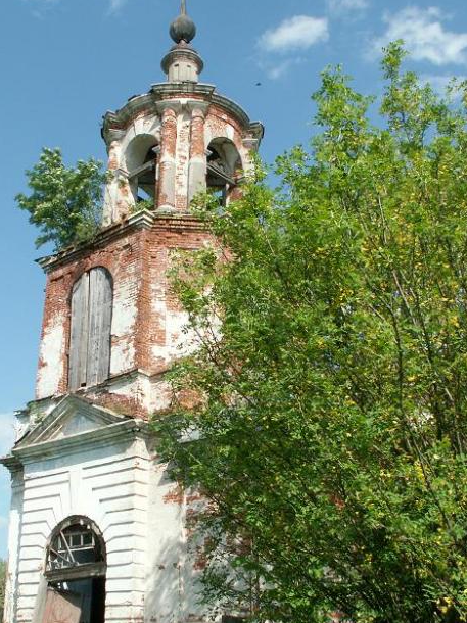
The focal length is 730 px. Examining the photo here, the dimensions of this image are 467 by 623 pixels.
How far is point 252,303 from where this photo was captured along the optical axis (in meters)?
6.66

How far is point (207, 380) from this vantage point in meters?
7.80

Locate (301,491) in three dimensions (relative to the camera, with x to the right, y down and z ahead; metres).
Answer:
(0.54, 1.42, 5.70)

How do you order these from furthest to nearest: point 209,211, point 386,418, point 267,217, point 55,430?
point 55,430 → point 209,211 → point 267,217 → point 386,418

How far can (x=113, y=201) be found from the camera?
18.1m

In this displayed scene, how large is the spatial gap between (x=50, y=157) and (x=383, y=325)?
14213 mm

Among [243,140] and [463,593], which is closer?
[463,593]

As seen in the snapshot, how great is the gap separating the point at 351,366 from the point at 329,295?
795 mm

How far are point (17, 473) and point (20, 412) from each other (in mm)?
1425

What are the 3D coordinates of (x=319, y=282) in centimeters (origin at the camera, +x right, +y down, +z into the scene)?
(75, -25, 639)

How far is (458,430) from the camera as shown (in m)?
6.12

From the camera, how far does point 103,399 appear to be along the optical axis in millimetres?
15176

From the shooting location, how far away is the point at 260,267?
6970 mm

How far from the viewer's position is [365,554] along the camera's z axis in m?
5.47

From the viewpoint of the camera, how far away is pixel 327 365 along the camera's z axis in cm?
615

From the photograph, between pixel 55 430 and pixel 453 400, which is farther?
pixel 55 430

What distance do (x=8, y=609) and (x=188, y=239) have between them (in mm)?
8858

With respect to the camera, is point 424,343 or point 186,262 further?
point 186,262

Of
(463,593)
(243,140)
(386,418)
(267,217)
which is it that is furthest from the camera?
(243,140)

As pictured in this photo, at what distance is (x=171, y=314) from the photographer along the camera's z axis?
615 inches

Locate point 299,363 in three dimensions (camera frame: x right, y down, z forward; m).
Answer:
(0.54, 0.42, 5.88)

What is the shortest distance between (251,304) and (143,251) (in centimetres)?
963

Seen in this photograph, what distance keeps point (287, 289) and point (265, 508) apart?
6.39 ft
